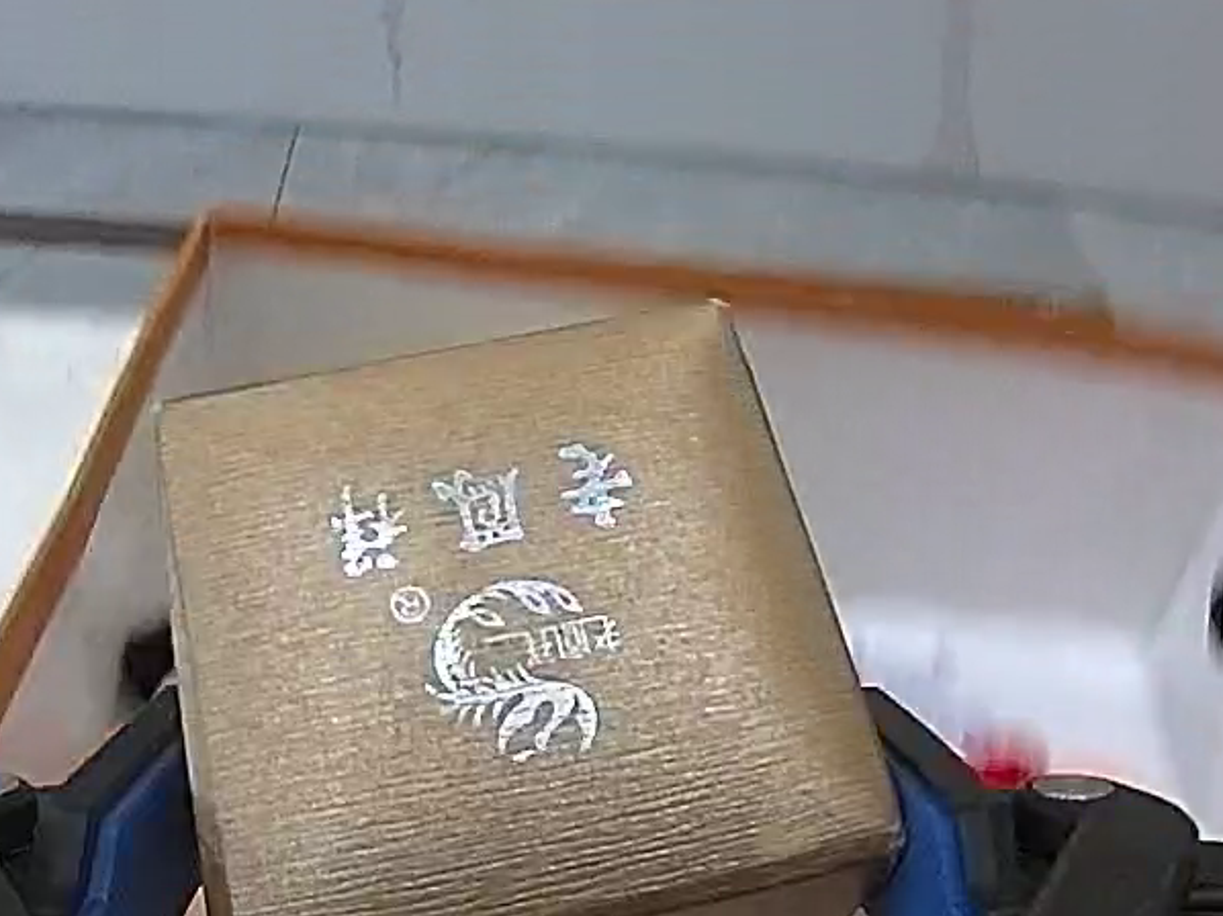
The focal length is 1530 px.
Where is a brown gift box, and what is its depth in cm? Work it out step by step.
Location: (530, 739)
Opposite edges: (186, 743), (835, 621)
Apparent span = sqrt((835 - 186)^2 + (743 - 621)^2) = 660 px
Real span: about 5.3 cm
Depth = focal length * real span / apparent span = 1530 * 5.3 / 660 = 12.3 cm
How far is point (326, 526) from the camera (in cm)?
12.5
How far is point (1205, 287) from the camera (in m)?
1.444
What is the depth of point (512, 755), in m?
0.116
